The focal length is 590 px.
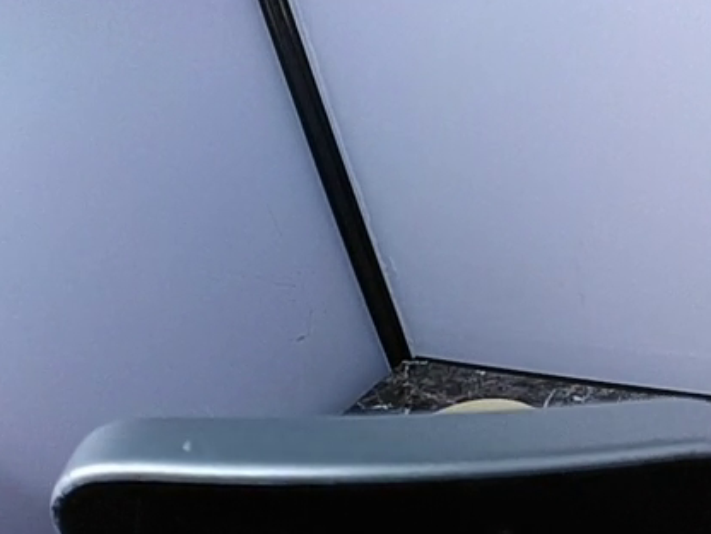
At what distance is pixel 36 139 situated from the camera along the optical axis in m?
0.605

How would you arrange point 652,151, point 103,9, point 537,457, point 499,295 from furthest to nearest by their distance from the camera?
point 499,295 > point 103,9 > point 652,151 > point 537,457

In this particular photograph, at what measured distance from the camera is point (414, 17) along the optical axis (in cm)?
67.5

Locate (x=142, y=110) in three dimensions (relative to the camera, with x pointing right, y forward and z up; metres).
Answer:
(-0.271, 0.695, 0.198)

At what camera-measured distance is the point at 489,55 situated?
627 millimetres

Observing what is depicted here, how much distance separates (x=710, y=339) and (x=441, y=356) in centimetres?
43.3

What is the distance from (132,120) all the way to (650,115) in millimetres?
595

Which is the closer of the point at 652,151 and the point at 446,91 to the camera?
the point at 652,151

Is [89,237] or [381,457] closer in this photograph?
[381,457]

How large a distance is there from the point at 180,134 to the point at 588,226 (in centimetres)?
51.9

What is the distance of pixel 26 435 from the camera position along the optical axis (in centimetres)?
58.9

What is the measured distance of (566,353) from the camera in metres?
0.726

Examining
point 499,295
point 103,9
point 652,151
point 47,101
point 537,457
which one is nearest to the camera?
point 537,457

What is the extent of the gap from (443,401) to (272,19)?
1.962ft

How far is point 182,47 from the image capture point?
729 millimetres

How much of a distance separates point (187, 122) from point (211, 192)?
0.099 m

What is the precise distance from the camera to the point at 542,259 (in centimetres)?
69.5

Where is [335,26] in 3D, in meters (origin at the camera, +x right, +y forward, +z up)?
(-0.032, 0.771, 0.333)

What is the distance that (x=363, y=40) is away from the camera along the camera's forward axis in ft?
2.457

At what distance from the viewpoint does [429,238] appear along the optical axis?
0.819 m

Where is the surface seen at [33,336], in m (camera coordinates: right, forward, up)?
(-0.371, 0.603, -0.073)

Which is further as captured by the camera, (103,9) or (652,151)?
(103,9)

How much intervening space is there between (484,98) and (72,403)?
1.975 feet
